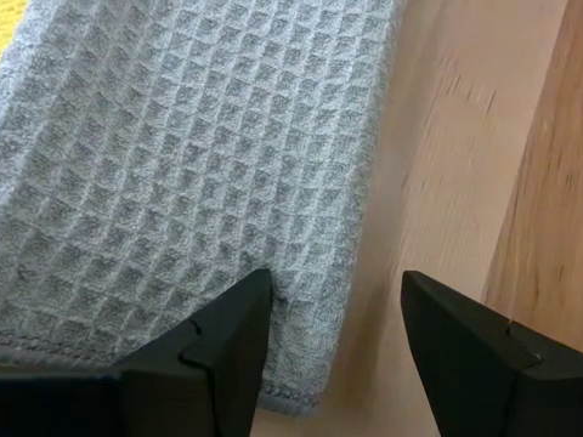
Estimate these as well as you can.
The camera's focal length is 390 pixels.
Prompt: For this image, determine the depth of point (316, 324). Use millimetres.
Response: 101 mm

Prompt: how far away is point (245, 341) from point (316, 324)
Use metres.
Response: 0.027 m

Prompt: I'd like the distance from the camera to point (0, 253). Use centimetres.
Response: 8.9 cm

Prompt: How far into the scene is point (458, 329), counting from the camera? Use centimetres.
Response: 7.3 cm

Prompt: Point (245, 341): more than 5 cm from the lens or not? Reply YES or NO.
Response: YES

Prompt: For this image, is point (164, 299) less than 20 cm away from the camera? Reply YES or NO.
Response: YES

